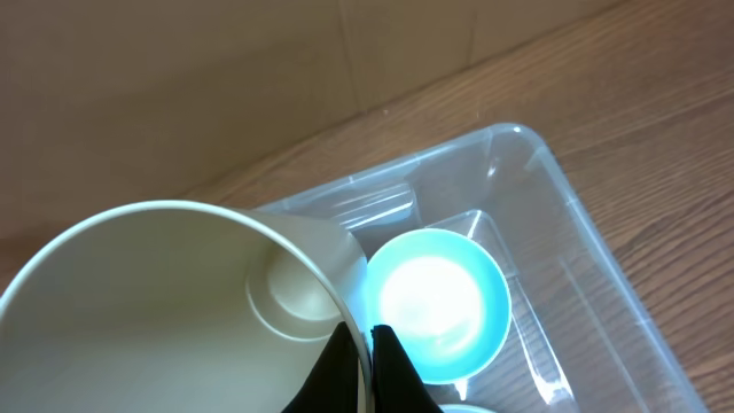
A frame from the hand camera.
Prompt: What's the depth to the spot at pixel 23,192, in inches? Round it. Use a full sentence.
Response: In this image, the depth of the spot at pixel 23,192 is roughly 14 inches.

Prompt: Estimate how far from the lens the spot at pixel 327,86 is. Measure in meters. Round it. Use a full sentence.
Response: In this image, the depth of the spot at pixel 327,86 is roughly 0.39 meters.

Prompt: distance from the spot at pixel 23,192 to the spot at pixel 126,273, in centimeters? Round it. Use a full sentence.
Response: Going straight from the spot at pixel 23,192 to the spot at pixel 126,273 covers 35 centimeters.

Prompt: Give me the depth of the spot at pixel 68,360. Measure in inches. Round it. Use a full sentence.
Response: Measured from the camera, the spot at pixel 68,360 is 4 inches away.

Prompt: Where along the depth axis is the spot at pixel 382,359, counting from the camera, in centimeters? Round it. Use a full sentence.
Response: The spot at pixel 382,359 has a depth from the camera of 7 centimeters.

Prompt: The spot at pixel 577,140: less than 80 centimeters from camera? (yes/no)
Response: Yes

